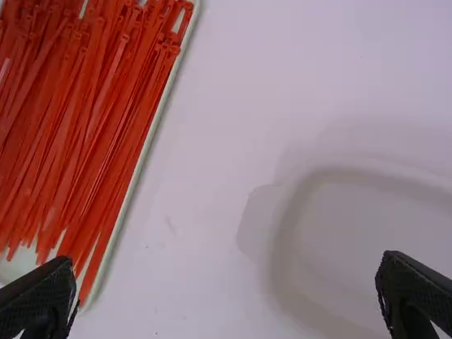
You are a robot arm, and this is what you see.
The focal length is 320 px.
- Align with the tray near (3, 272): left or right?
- left
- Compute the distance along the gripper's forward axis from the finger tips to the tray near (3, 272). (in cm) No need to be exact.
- 19 cm
